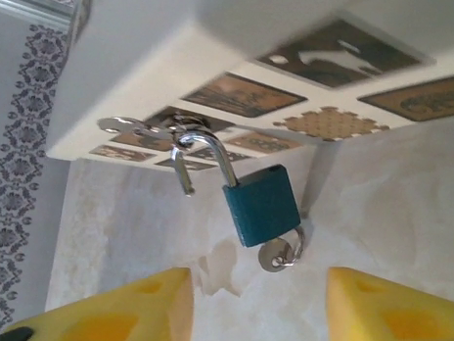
Please give the horizontal and the vertical move that line up the jaws with the white box at (336, 10).
Right by 1.2 cm, up by 6.5 cm.
Quick sanity check: is the teal padlock at (260, 204) closer than 3 cm to the end effector tips? (yes/no)
No.
In the approach direction, what's the distance between the fingertips and the key at (280, 253)?
5.4 cm.
Is the pointing axis of your fingers within 2.6 cm of the key at (280, 253)? (yes/no)
No.
